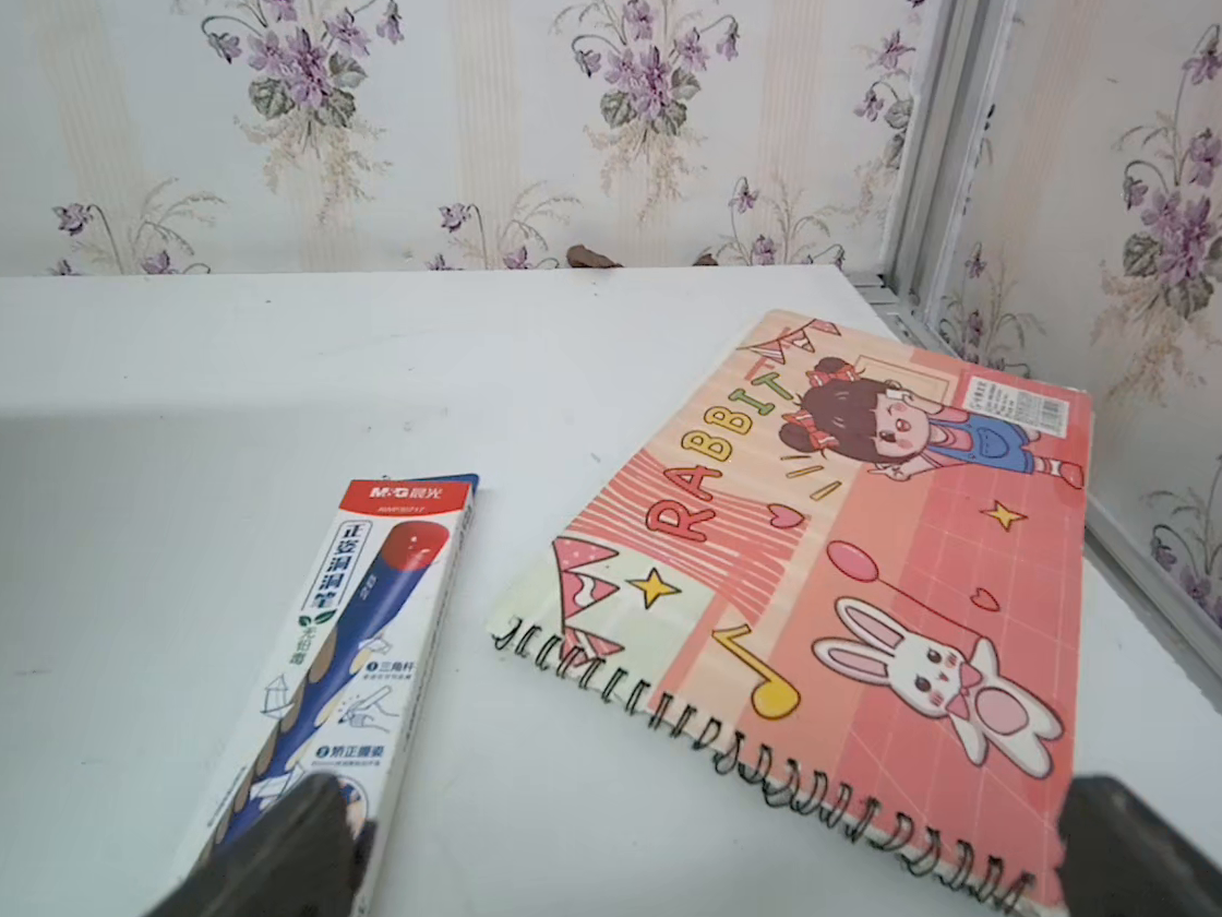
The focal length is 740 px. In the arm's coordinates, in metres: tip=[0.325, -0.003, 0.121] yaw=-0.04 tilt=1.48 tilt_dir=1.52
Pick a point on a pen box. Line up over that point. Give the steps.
Pen box: pixel (368, 641)
Where the gripper would land: below the image
Error right in the image ≈ -0.099 m
Error up in the image ≈ 0.107 m
Image right, in the arm's axes = (cos(yaw), sin(yaw)) = (cos(-0.04), sin(-0.04)) = (0.999, -0.040)
Image up, in the arm's axes = (-sin(yaw), cos(yaw)) = (0.040, 0.999)
Move = error right × image right + error up × image up = -0.099 × (0.999, -0.040) + 0.107 × (0.040, 0.999) = (-0.095, 0.111) m
Target = tip + move = (0.325, -0.003) + (-0.095, 0.111) = (0.230, 0.108) m
Length of the move = √((-0.095)² + 0.111²) = 0.146 m
Already lined up (within 0.02 m)? 0.146 ≥ 0.02, so no
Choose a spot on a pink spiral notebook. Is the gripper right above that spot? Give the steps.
Pink spiral notebook: pixel (831, 581)
Where the gripper would land: below the image
Error right in the image ≈ 0.060 m
Error up in the image ≈ 0.153 m
Image right, in the arm's axes = (cos(yaw), sin(yaw)) = (cos(-0.04), sin(-0.04)) = (0.999, -0.040)
Image up, in the arm's axes = (-sin(yaw), cos(yaw)) = (0.040, 0.999)
Move = error right × image right + error up × image up = 0.060 × (0.999, -0.040) + 0.153 × (0.040, 0.999) = (0.066, 0.150) m
Target = tip + move = (0.325, -0.003) + (0.066, 0.150) = (0.391, 0.147) m
Length of the move = √(0.066² + 0.150²) = 0.164 m
Lined up (within 0.02 m)? 0.164 ≥ 0.02, so no
